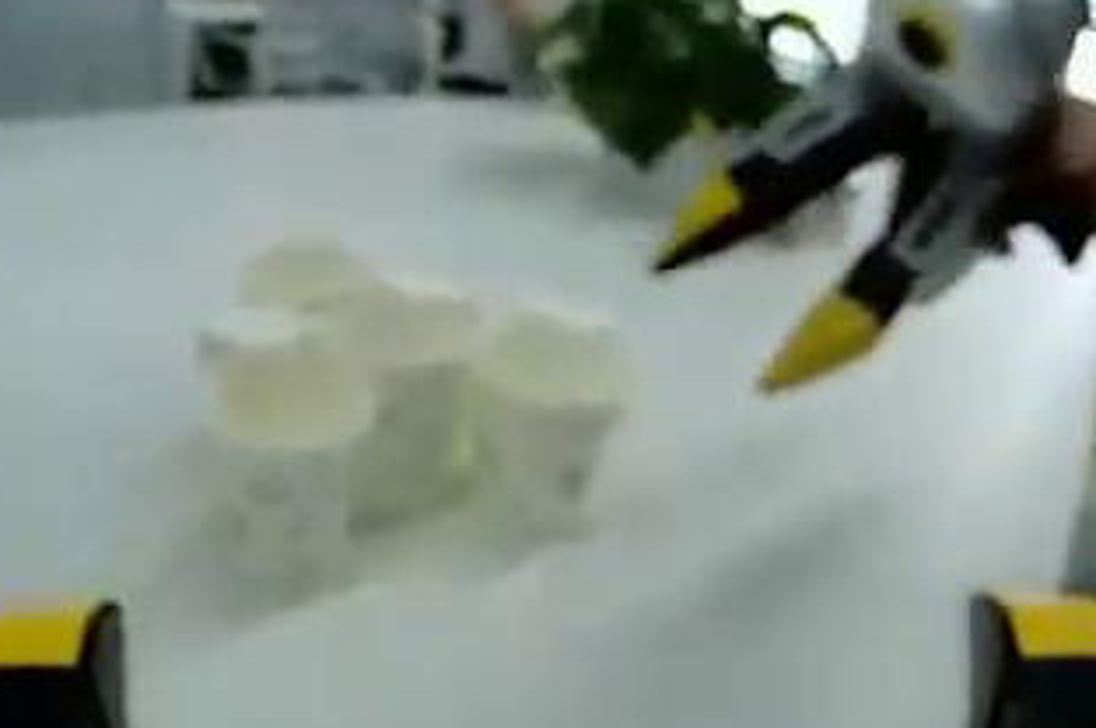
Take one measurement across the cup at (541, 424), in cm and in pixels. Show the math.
True size ≈ 5.9 cm
Edges: (475, 403), (605, 446)
Size in the image = sqrt((605 - 475)^2 + (446 - 403)^2) = 137 px
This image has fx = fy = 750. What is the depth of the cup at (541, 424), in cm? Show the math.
Distance = focal length * true size / size in the image = 750 * 5.9 / 137 = 32.3 cm
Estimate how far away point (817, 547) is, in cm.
35.9
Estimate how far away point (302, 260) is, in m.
0.39
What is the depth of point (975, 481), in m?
0.43
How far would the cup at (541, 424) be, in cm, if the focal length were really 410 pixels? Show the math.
Distance = focal length * true size / size in the image = 410 * 5.9 / 137 = 17.7 cm
